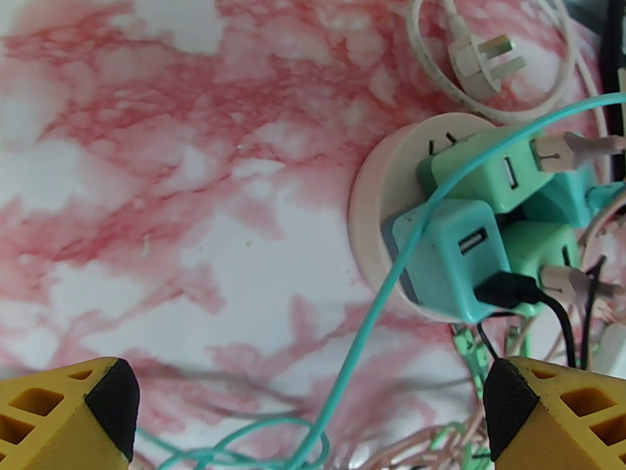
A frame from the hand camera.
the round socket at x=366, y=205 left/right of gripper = right
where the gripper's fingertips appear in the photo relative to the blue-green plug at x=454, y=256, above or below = below
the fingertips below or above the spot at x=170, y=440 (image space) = above
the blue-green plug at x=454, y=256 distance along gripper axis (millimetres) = 43
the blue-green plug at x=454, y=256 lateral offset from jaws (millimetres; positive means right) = +55
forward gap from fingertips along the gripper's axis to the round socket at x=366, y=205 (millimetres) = 97
